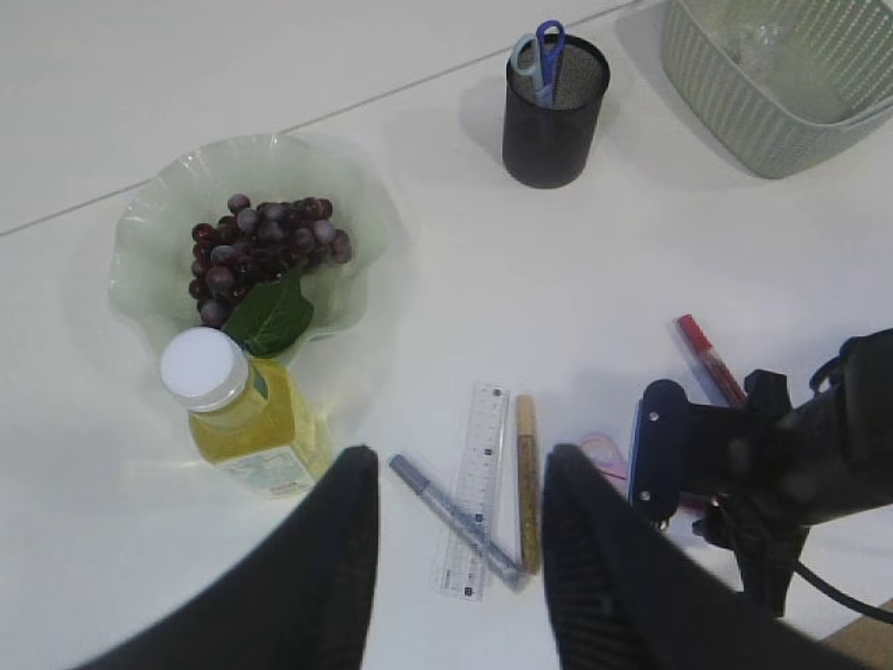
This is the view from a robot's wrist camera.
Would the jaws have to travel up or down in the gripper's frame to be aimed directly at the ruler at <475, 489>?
Down
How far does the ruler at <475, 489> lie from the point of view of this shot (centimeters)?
51.3cm
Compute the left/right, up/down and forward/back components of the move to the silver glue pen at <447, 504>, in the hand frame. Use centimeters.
Left: 0.5cm / down: 24.0cm / forward: 31.9cm
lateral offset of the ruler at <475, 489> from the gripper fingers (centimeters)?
Right: 1.6cm
